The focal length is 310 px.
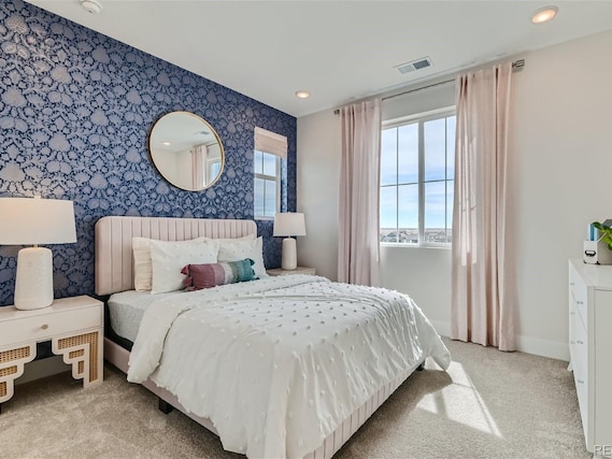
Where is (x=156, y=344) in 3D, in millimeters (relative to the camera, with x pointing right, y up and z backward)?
(-852, -660, -1829)

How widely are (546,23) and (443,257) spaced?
6.94ft

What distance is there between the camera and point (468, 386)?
2144 mm

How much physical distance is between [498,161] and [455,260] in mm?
996

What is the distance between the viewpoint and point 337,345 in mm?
1500

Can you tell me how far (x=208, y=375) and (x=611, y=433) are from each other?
180 cm

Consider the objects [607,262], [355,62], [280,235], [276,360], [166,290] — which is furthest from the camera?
[280,235]

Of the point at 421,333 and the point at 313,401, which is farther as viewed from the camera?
the point at 421,333

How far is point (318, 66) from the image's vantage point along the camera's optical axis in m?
3.05

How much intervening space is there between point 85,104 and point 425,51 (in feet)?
9.46

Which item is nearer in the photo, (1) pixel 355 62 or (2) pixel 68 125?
(2) pixel 68 125

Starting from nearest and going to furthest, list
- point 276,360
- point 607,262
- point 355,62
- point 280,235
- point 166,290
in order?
point 276,360 → point 607,262 → point 166,290 → point 355,62 → point 280,235

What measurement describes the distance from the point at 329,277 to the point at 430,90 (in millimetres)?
2488

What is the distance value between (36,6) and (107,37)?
44cm

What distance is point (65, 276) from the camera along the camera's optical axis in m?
2.48

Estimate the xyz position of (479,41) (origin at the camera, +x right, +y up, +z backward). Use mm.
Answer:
(1458, 1580, -2569)

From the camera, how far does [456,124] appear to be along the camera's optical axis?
3.03m

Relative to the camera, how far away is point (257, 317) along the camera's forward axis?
65.2 inches

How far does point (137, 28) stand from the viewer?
2544 millimetres

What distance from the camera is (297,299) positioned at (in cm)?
208

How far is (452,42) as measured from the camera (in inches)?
102

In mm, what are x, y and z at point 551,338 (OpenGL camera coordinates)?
(2121, -939, -2615)

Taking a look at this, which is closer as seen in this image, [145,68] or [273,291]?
[273,291]
